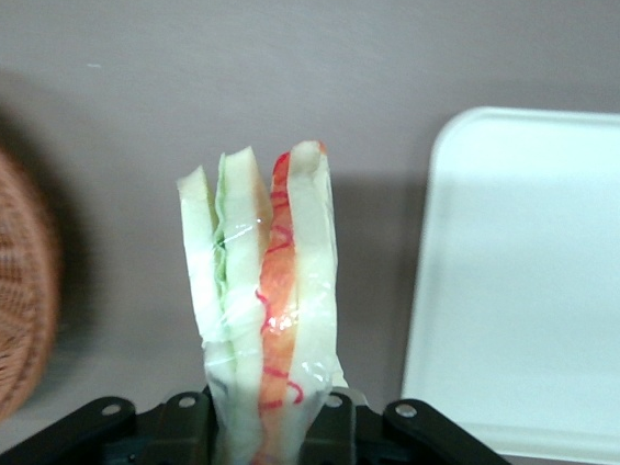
Question: Does the sandwich @ (266, 313) appear deeper in the image than point (510, 224)?
Answer: no

Question: Check whether the distance from the camera to point (161, 381) is below 60 centimetres.
Answer: yes

Question: Is point (300, 90) nearer to the point the photo was taken from than point (324, 176)?
Answer: no

Question: how far is it the sandwich @ (266, 313) to point (161, 381)
Answer: 28.4 centimetres

Question: Which is the more distant of point (79, 399) and point (14, 82)?
Answer: point (79, 399)

Question: how far apart point (510, 224) and point (14, 82)
Answer: 37.0 centimetres

